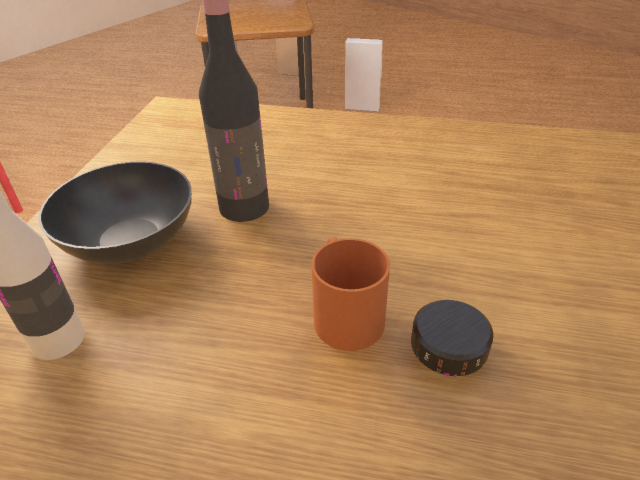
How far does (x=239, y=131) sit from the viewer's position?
2.238 ft

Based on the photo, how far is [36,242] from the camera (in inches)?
20.48

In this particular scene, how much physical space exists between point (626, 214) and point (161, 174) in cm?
68.2

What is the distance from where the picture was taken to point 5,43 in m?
2.97

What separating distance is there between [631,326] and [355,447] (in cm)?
35.5

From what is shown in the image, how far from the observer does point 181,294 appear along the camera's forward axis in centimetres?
66.3

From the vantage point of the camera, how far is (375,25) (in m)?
3.33

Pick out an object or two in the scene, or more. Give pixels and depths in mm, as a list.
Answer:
- mug [350,308]: 546 mm
- can [451,337]: 557 mm

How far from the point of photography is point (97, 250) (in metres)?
0.64

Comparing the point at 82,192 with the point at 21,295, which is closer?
the point at 21,295

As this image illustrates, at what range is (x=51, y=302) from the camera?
1.806ft

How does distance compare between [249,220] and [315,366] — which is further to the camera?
[249,220]

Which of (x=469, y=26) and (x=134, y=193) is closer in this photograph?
(x=134, y=193)

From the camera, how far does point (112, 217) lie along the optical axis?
0.78 m

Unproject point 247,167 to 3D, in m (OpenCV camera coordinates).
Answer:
(-0.099, -0.099, 0.719)

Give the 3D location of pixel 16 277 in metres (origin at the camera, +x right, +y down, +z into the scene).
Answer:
(-0.293, 0.036, 0.511)

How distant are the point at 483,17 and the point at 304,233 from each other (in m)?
3.05

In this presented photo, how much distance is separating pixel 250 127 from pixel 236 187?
0.09 meters
